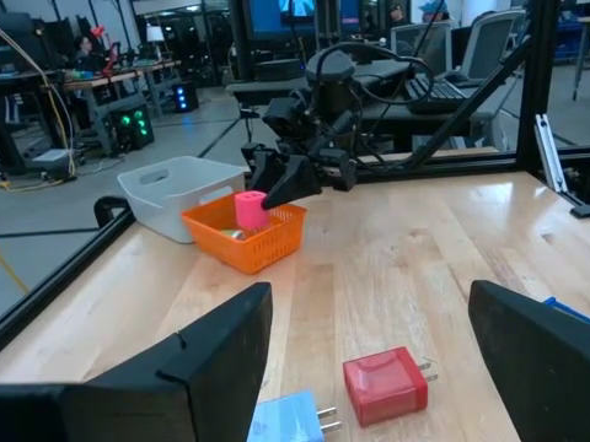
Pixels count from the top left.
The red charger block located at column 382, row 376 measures 6 centimeters across.
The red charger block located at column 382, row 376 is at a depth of 31 centimeters.
